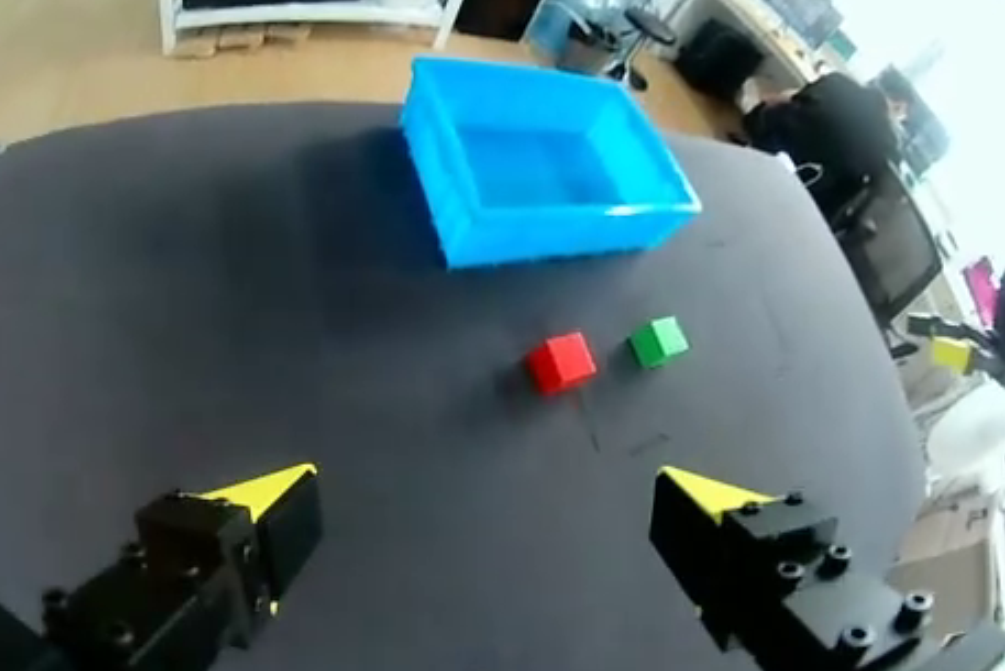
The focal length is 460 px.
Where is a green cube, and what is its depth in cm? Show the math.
Location: (656, 344)
Endpoints: (635, 356), (681, 328)
Span in the image = sqrt((681 - 635)^2 + (356 - 328)^2) = 54 px
True span ≈ 4.3 cm
Depth = focal length * true span / span in the image = 460 * 4.3 / 54 = 36.6 cm
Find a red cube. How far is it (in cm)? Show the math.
Location: (559, 366)
Endpoints: (533, 374), (588, 352)
Span in the image = sqrt((588 - 533)^2 + (374 - 352)^2) = 59 px
True span ≈ 4.0 cm
Depth = focal length * true span / span in the image = 460 * 4.0 / 59 = 31.2 cm
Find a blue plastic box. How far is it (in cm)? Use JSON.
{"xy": [539, 163], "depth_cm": 42.0}
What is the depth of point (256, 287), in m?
0.275
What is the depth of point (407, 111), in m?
0.361
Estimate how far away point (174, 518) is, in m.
0.065
